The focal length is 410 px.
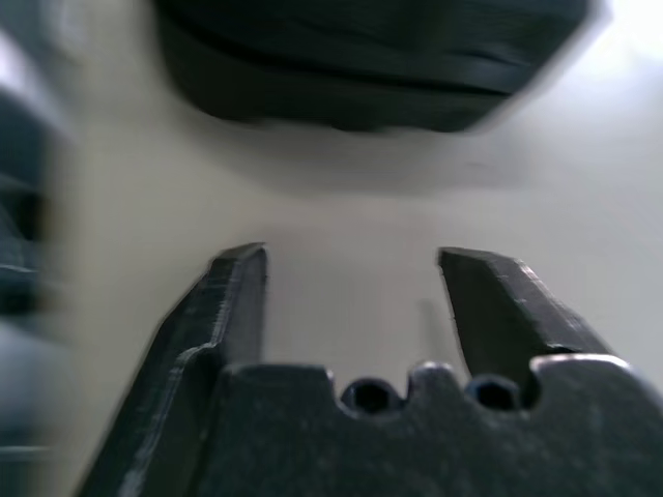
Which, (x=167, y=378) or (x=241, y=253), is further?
(x=241, y=253)

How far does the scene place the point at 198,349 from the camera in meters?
0.06

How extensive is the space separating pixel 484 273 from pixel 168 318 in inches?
2.39

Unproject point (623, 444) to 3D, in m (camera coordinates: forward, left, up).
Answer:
(0.051, -0.038, -0.025)

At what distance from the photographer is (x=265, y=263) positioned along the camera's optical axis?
0.10 meters

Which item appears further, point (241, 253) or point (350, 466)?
point (241, 253)

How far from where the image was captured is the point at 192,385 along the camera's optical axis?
61 millimetres

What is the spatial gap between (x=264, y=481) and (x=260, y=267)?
0.05 m

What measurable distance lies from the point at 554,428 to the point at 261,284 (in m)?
0.06

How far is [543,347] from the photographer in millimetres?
64

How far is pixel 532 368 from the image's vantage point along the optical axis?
6.0 cm

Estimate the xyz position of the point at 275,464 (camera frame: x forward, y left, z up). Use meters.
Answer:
(0.049, 0.006, -0.026)

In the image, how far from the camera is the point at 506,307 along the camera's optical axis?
7.3cm

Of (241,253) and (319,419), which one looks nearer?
(319,419)

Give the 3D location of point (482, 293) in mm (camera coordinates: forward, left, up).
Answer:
(83, -32, -10)

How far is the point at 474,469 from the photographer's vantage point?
0.161 ft

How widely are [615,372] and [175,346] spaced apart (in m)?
0.07

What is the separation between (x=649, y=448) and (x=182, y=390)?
62mm

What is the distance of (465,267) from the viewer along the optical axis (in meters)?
0.09

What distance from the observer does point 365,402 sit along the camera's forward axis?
0.203 ft
